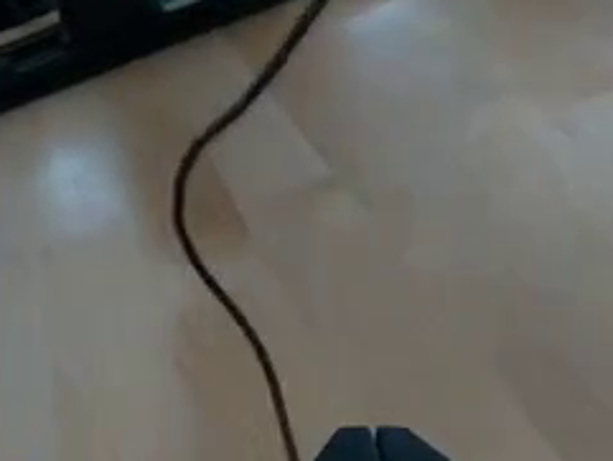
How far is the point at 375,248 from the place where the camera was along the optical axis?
30.3cm

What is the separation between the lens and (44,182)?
16.82 inches

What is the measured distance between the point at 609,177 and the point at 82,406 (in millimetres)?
202

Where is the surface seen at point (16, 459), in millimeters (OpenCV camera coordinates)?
(-94, 74, 260)

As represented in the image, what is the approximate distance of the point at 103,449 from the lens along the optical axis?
253mm

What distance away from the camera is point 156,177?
0.40 metres

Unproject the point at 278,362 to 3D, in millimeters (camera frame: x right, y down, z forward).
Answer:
(-9, 43, 266)

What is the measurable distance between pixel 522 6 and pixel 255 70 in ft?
0.48

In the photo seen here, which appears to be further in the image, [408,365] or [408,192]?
[408,192]

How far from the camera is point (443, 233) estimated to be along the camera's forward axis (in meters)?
0.30

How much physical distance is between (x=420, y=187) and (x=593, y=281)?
8.9cm

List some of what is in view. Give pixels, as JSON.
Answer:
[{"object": "thin cord", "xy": [288, 441]}]

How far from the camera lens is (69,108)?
19.75 inches

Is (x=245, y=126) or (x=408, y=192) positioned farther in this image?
(x=245, y=126)

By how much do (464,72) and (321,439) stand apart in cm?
22.4

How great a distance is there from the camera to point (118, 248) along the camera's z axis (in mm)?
352

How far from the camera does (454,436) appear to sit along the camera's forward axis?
0.728ft

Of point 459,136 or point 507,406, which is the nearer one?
point 507,406
